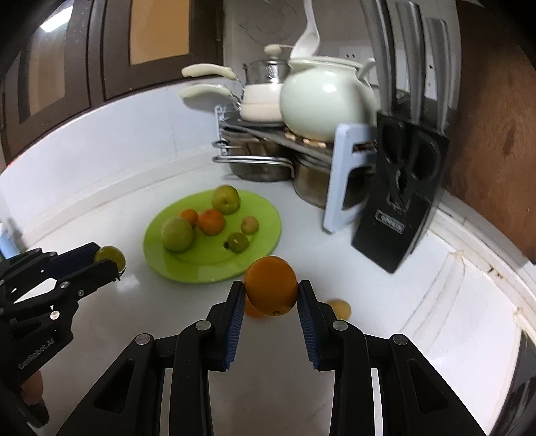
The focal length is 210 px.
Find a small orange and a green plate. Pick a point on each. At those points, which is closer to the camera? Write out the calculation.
Small orange: pixel (270, 283), depth: about 11.1 cm
Green plate: pixel (205, 262), depth: about 27.1 cm
Depths: 11.1 < 27.1
Closer: small orange
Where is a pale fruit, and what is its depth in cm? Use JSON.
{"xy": [177, 232], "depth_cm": 27.1}
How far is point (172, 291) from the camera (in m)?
0.237
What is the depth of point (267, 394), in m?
0.148
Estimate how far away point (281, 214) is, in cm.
36.9
